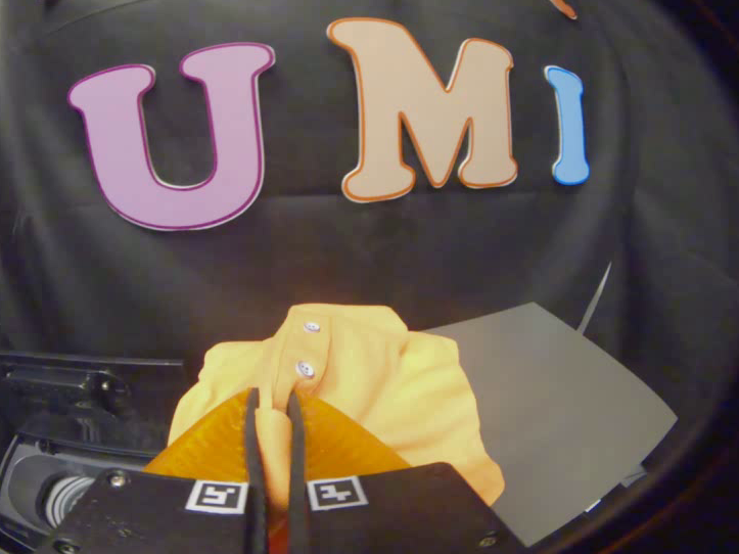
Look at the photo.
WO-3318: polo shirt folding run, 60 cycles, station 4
Prompt: Is the point at 56,53 further away from the camera than the point at 315,399?
Response: Yes.

Prompt: Can you tell how far the point near 72,386 is from the camera (cm)? Round it.
Response: About 22cm from the camera.

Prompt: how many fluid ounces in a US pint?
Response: There are 16 US fluid ounces in a US pint.

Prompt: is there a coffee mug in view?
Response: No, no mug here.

Prompt: Range to the point at 299,461 (cm)? Round it.
Response: Around 8cm.

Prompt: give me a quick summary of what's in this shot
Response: A gripper with orange fingers and black-and-white markers is holding a yellow-orange garment with buttons, in front of a black cloth backdrop with big colored letters on it.

Prompt: Please determine how far apart the point at 381,32 and the point near 72,386 are. In cm, please. Round it.
Response: About 64cm.

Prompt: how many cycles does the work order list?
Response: 60 cycles

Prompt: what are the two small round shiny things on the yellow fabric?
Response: Buttons

